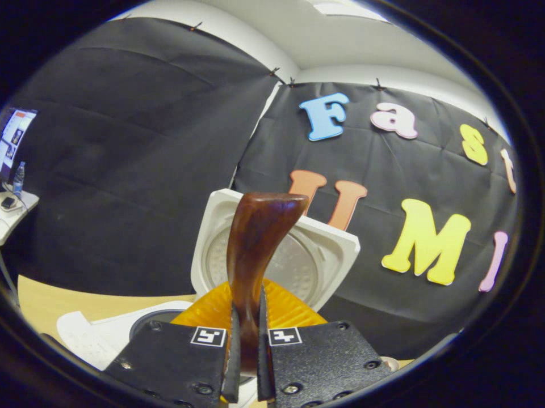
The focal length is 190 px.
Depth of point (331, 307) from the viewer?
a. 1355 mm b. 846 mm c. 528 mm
c

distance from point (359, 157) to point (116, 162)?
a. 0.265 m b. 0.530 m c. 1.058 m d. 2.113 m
c

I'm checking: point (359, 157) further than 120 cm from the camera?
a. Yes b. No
b

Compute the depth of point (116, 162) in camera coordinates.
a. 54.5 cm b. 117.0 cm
a

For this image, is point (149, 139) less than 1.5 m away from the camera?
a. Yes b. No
a

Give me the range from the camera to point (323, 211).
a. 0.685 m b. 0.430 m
a

